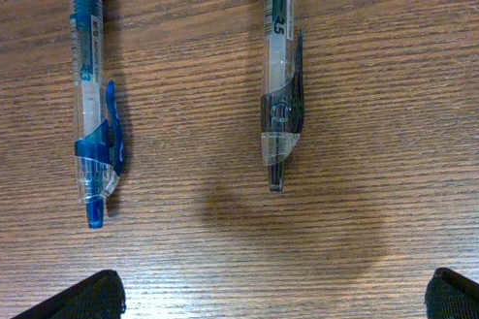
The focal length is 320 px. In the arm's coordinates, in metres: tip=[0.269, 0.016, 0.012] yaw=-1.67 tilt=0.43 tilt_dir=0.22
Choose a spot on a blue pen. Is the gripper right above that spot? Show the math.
Blue pen: pixel (99, 156)
Where the gripper would land: (287, 263)
Offset right in the image ≈ -0.068 m
Offset up in the image ≈ 0.038 m
Image right, in the arm's axes = (cos(yaw), sin(yaw)) = (cos(-1.67), sin(-1.67)) = (-0.099, -0.995)
Image up, in the arm's axes = (-sin(yaw), cos(yaw)) = (0.995, -0.099)
Move = offset right * image right + offset up * image up = -0.068 * (-0.099, -0.995) + 0.038 * (0.995, -0.099) = (0.045, 0.064) m
Target = tip + move = (0.269, 0.016) + (0.045, 0.064) = (0.314, 0.080) m
Length of the move = sqrt(0.045^2 + 0.064^2) = 0.078 m
Lined up (within 0.02 m)? 0.078 >= 0.02, so no
